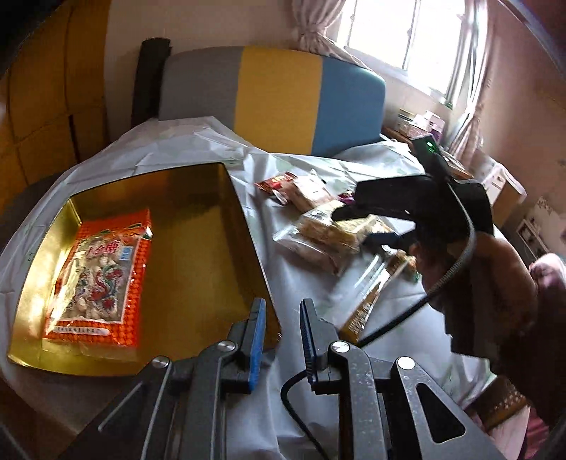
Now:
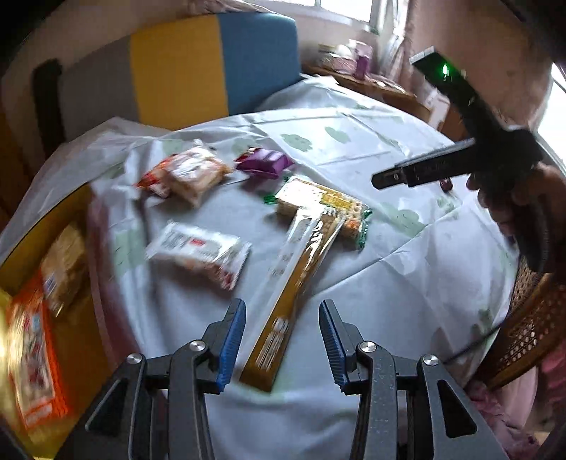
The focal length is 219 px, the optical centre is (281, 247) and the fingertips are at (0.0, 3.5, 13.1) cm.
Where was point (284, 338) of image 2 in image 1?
[368, 317]
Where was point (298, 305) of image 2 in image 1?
[377, 301]
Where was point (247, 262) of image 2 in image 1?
[348, 265]
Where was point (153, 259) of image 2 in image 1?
[277, 242]
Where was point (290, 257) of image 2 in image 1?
[376, 270]
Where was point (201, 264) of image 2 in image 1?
[319, 255]
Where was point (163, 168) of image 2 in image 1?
[290, 182]
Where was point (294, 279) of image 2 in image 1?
[377, 285]
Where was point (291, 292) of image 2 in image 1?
[375, 292]
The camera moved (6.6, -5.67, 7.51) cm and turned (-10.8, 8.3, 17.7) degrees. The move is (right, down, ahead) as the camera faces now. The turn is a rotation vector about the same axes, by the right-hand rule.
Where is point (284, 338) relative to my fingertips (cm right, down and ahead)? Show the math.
In image 1: (368, 317)
Lens distortion: small
Corrected for the turn = (368, 317) rotated by (10.8, -8.3, -17.7) degrees = (341, 249)
Disparity in y = 249 − 338 = -89 px
Pixels from centre = 249 − 247 = 2 px
Depth = (focal length × move down − pixels from centre × move ahead) / disparity = (219 × (-5.67) − 2 × 7.51) / (-89) = (-1241.73 − 15.02) / (-89) = -1256.75 / (-89) = 14.1 cm
Right of the camera ≈ 0.2 cm
Down from the camera ≈ 6.3 cm
From the fingertips = (right, down, depth) − fingertips = (0.2, 6.3, 14.1) − (0.0, 3.5, 13.1) = (0.2, 2.8, 1.0) cm
If I closed now, would that point be between the fingertips? no
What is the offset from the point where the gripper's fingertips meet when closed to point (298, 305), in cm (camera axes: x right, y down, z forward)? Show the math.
In image 1: (377, 301)
Lens distortion: small
Corrected for the turn = (377, 301) rotated by (10.8, -8.3, -17.7) degrees = (345, 233)
Disparity in y = 233 − 305 = -72 px
Pixels from centre = 233 − 247 = -14 px
Depth = (focal length × move down − pixels from centre × move ahead) / disparity = (219 × (-5.67) − (-14) × 7.51) / (-72) = (-1241.73 − (-105.14)) / (-72) = -1136.59 / (-72) = 15.8 cm
Right of the camera = (x − centre x) × depth / focal length = (298 − 281) × 15.8 / 219 = 1.2 cm
Down from the camera = (y − centre y) × depth / focal length = (305 − 247) × 15.8 / 219 = 4.2 cm
From the fingertips = (right, down, depth) − fingertips = (1.2, 4.2, 15.8) − (0.0, 3.5, 13.1) = (1.2, 0.7, 2.7) cm
If I closed now, would that point be between the fingertips? no
